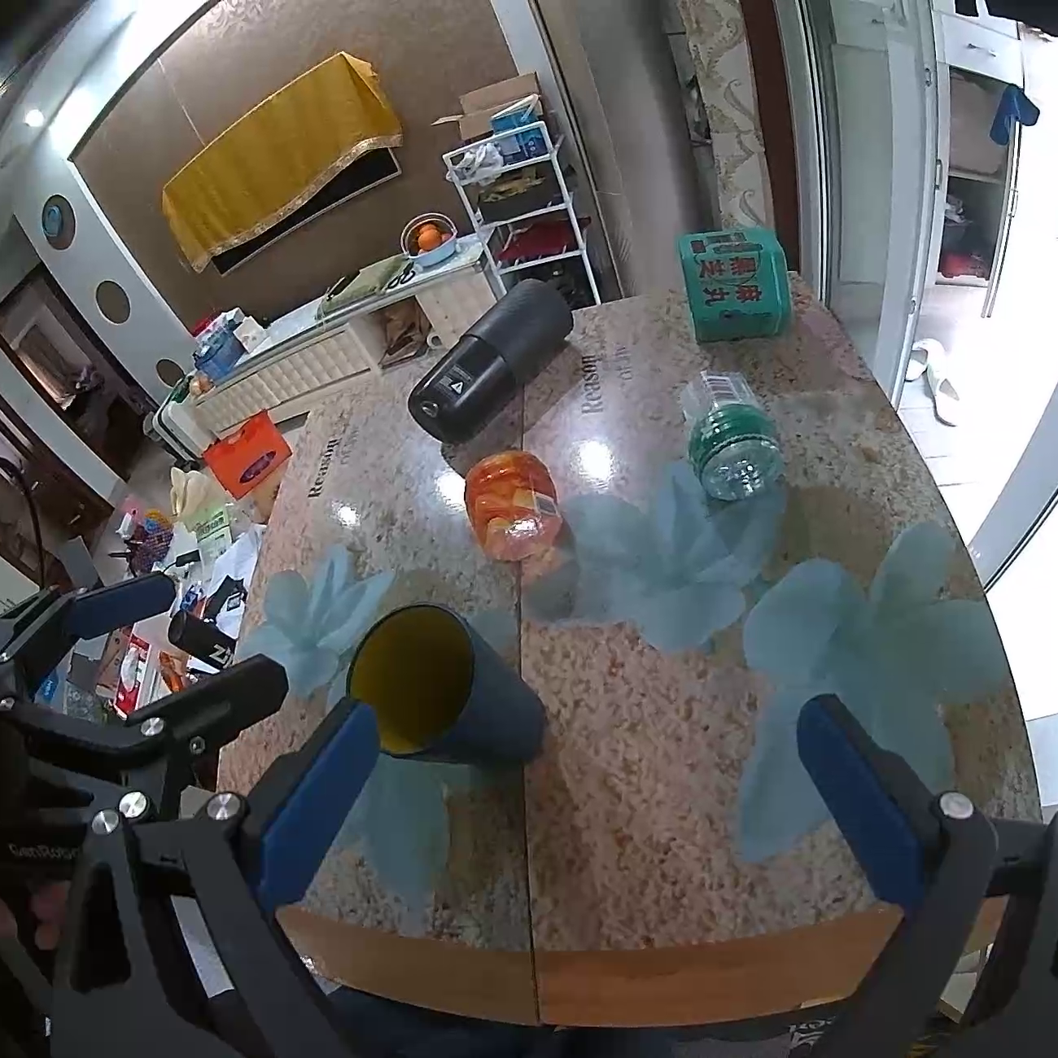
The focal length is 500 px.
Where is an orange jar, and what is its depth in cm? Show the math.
Location: (511, 497)
Opposite edges: (497, 454), (528, 556)
Span in pixels = sqrt((528 - 497)**2 + (556 - 454)**2) = 107 px
True span ~ 7.7 cm
Distance = focal length * true span / span in pixels = 500 * 7.7 / 107 = 36.0 cm
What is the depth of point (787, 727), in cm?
26.3
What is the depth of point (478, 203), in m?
1.258
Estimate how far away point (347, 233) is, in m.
1.565
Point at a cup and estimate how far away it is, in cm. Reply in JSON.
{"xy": [443, 696], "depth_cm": 26.8}
